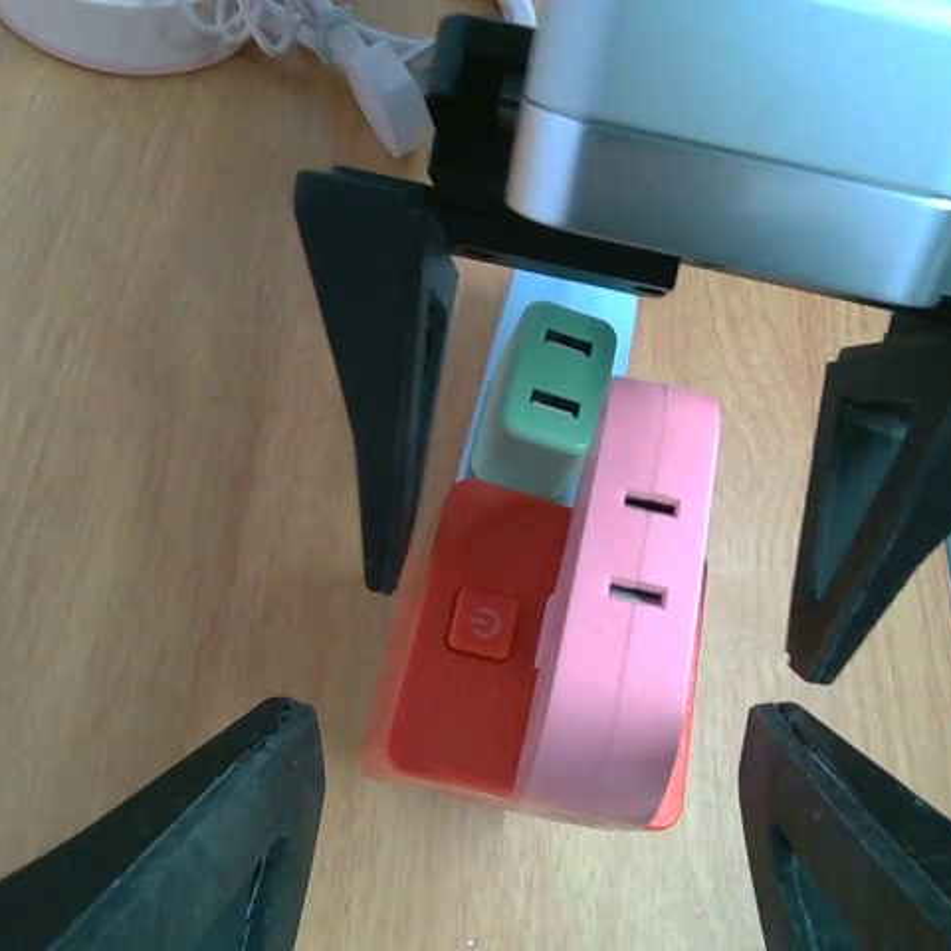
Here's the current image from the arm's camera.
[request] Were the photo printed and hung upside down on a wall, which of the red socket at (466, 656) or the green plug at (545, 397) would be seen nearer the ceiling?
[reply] The red socket
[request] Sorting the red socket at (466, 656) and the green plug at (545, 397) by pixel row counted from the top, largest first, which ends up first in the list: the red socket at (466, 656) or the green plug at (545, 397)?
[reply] The red socket
